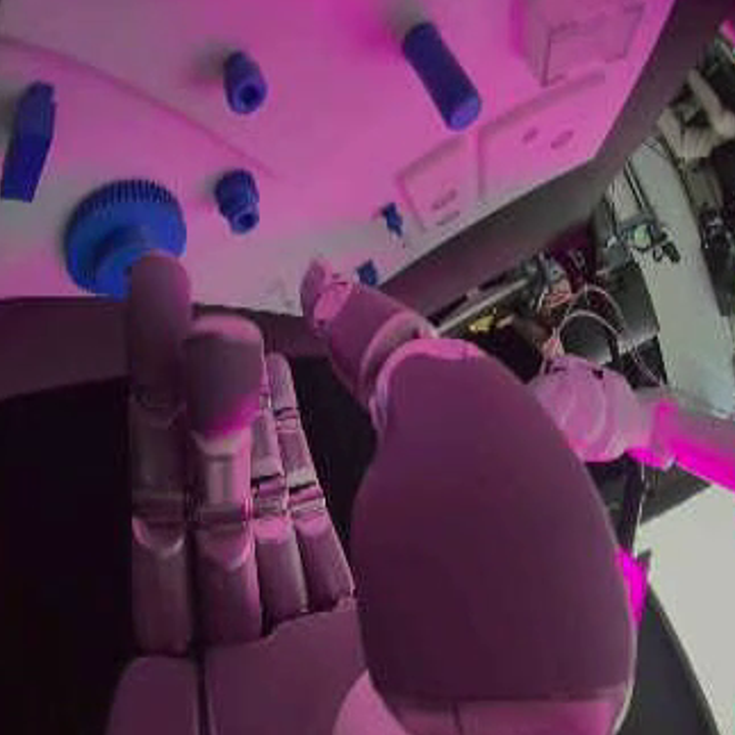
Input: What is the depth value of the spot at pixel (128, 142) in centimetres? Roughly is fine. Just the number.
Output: 9
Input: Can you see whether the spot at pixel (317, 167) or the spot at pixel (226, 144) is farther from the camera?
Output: spot at pixel (317, 167)
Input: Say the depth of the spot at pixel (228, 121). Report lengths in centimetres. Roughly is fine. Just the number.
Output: 10
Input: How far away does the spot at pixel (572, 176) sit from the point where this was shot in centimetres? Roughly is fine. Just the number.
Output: 32
